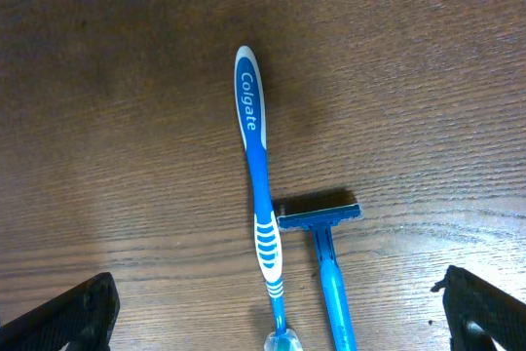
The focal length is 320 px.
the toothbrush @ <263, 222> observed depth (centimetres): 15.8
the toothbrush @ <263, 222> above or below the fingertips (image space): above
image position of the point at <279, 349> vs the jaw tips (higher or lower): lower
